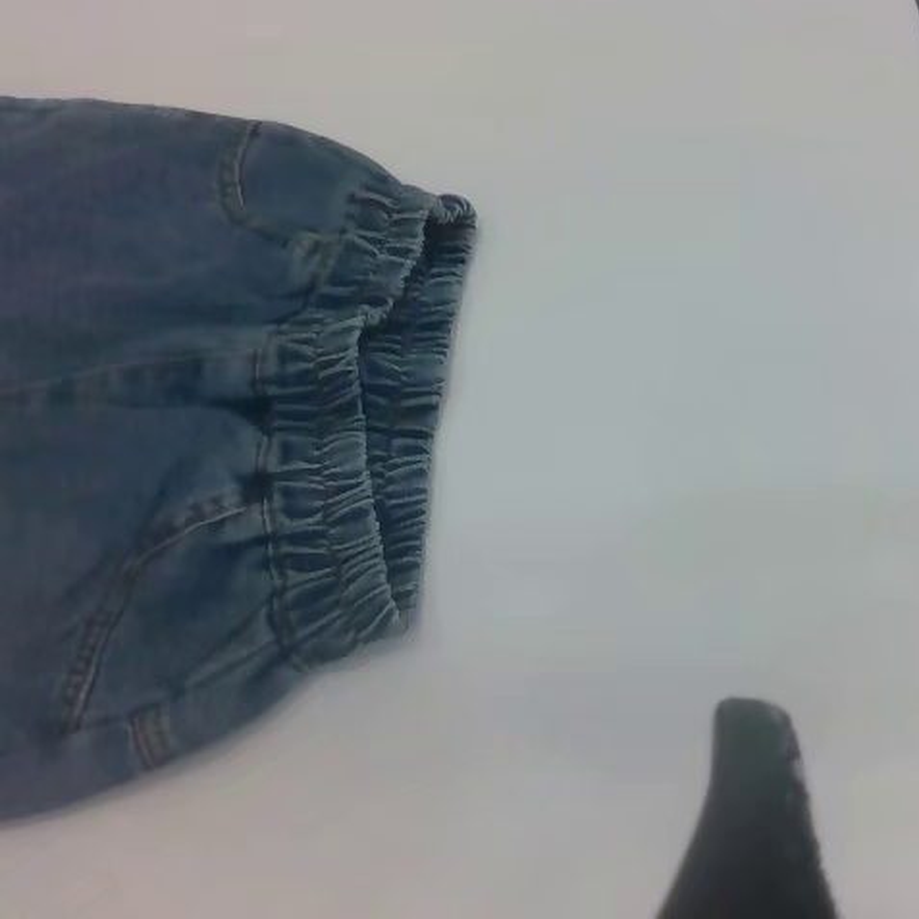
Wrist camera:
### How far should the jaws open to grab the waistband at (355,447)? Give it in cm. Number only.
6.6

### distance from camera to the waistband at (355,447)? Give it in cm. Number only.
46.4

